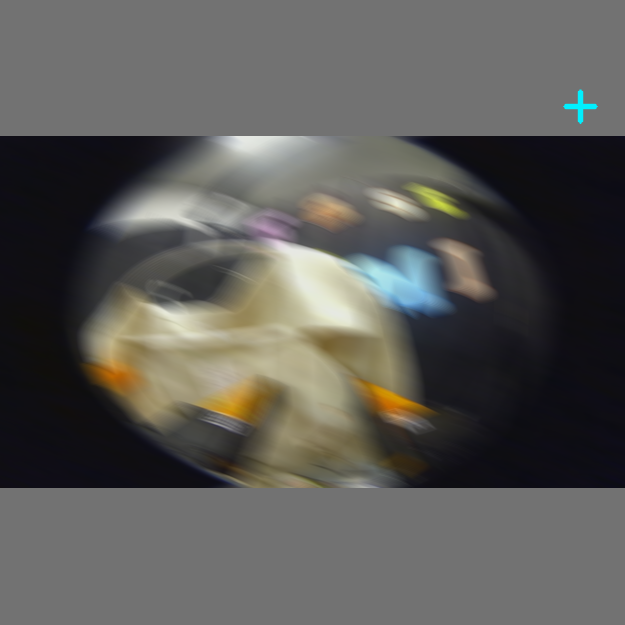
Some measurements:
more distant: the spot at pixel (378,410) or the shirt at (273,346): The shirt at (273,346)
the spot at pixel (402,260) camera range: 57.7 centimeters
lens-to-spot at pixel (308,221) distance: 76.2 centimeters
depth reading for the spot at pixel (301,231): 78.9 centimeters
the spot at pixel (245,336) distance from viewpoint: 14.0 centimeters
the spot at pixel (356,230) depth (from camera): 65.3 centimeters
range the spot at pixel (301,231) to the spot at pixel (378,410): 95.8 centimeters
